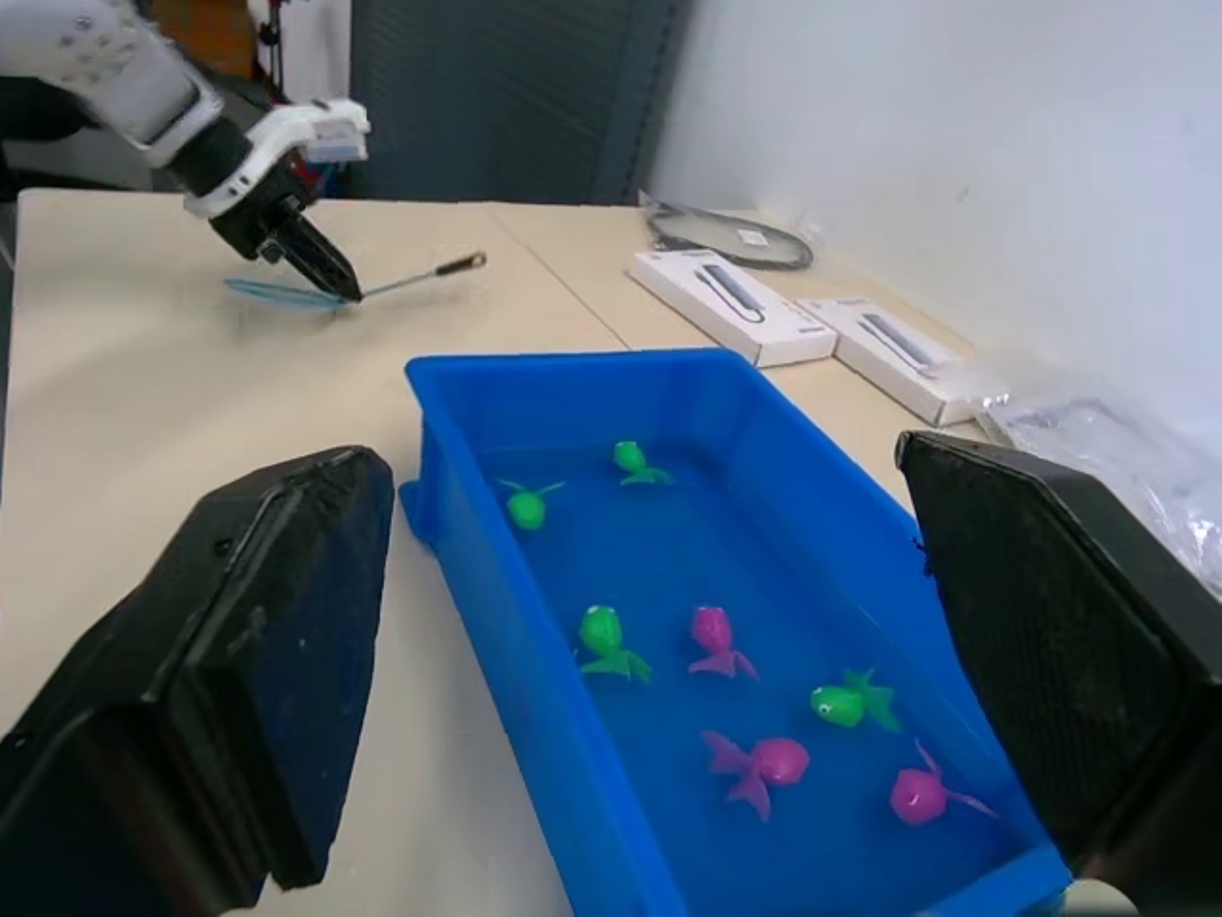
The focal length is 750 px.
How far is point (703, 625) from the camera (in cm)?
32.5
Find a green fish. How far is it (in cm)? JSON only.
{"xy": [842, 705], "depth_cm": 30.0}
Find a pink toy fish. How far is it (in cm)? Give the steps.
Position in the image: (778, 763)
Edge pixels: (706, 742), (785, 784)
Apparent size = sqrt((785 - 706)^2 + (784 - 742)^2) = 89 px
True size ≈ 3.2 cm
Distance = focal length * true size / apparent size = 750 * 3.2 / 89 = 27.0 cm
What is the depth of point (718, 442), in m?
0.431
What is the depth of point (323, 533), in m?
0.074
